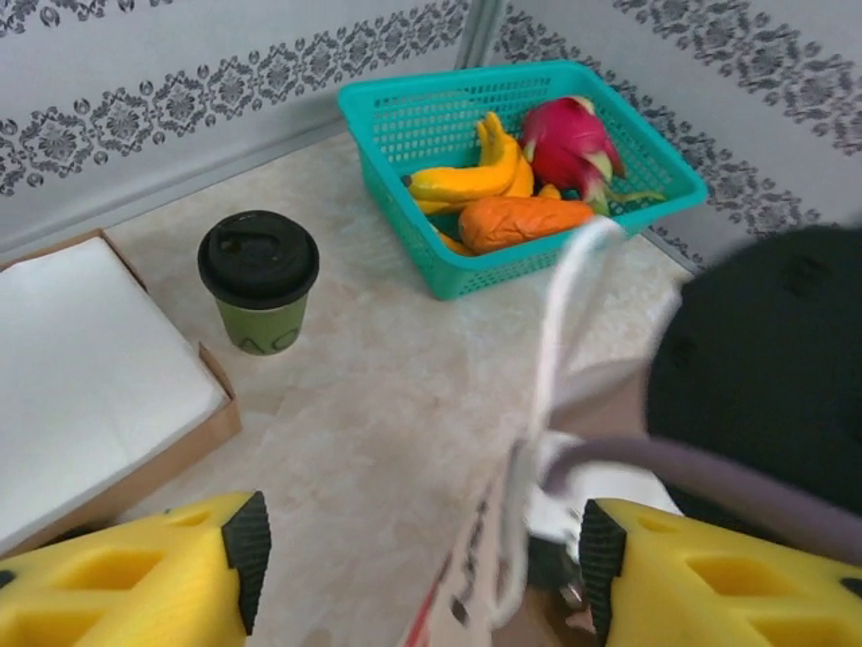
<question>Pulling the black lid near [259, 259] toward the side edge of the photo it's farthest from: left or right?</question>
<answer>right</answer>
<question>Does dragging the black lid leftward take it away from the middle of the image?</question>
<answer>yes</answer>
